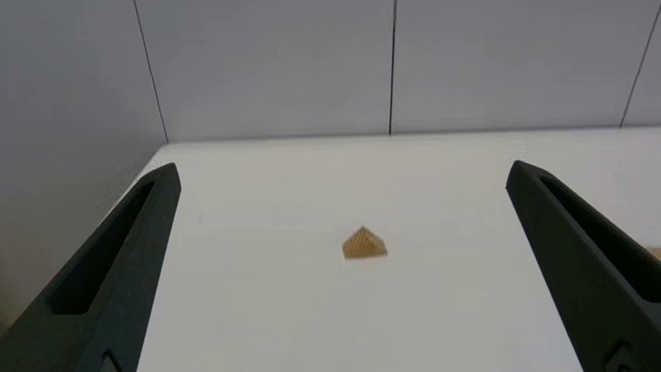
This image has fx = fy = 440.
### depth from camera for the wedge @ (x=364, y=244)
No need to be exact.
The depth is 479 mm.

### what is distance between the wedge @ (x=364, y=244) and pixel (x=209, y=86)
No need to be exact.
approx 412 mm

### Give the depth of pixel (x=209, y=86) relative to the camera. No need to be exact.
724 mm, roughly.

### Tell me the distance from the viewpoint to pixel (x=236, y=217). No need to be exact.
The camera is 557 mm from pixel (x=236, y=217).

### Distance from camera: which is greater, pixel (x=594, y=93) or pixel (x=484, y=347)?
Pixel (x=594, y=93) is farther.

